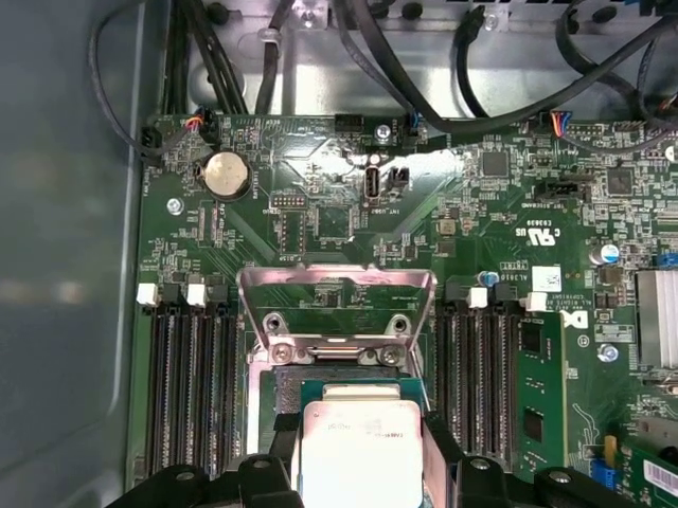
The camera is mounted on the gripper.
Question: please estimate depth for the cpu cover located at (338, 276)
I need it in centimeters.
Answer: about 18.8 cm

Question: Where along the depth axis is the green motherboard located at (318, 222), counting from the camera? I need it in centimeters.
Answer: about 19.1 cm

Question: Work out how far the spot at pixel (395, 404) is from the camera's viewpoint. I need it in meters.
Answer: about 0.147 m

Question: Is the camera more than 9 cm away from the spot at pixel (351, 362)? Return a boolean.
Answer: true

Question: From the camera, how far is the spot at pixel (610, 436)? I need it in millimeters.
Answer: about 174 mm

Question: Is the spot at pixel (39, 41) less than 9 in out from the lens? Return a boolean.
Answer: true

